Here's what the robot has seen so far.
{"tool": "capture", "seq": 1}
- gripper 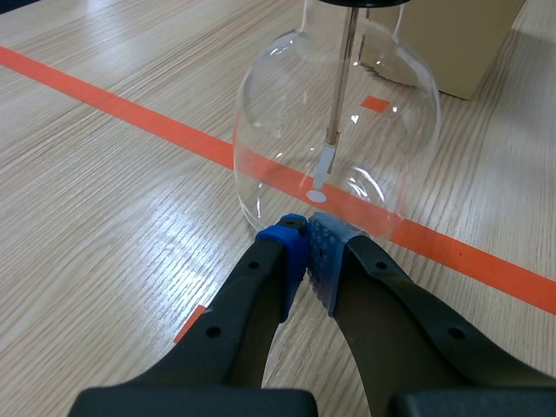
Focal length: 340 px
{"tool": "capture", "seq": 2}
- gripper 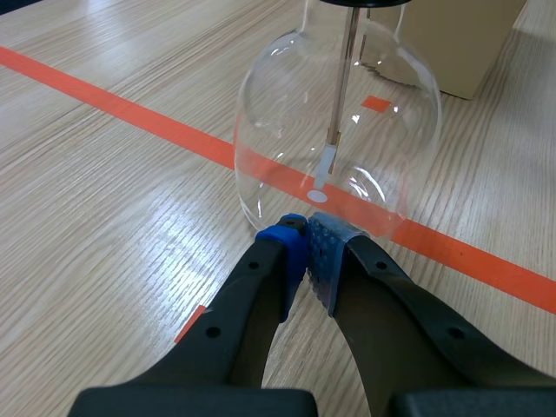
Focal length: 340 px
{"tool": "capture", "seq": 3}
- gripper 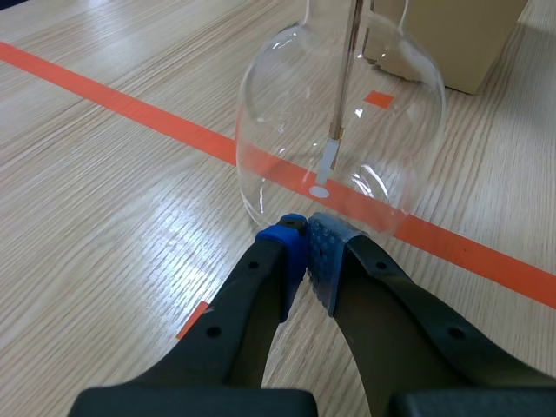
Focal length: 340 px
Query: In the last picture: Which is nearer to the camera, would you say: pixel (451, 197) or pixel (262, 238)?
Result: pixel (262, 238)
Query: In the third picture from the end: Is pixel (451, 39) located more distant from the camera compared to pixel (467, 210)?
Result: Yes
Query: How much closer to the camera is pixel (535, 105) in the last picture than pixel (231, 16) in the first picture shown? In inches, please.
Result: 3.8
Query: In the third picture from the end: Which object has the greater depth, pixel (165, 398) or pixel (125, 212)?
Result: pixel (125, 212)
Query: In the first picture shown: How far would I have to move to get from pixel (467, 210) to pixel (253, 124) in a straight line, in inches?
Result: 5.9
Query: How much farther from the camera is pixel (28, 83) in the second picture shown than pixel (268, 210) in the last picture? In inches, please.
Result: 3.2
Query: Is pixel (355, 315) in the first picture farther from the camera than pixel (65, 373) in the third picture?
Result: No
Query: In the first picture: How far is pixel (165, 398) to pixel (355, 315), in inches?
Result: 3.0
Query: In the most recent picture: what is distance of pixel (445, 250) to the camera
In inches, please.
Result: 7.1
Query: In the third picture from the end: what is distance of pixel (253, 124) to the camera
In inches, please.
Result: 9.6
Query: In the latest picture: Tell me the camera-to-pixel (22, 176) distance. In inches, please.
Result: 8.1
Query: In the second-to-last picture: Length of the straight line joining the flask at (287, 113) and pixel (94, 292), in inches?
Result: 6.8
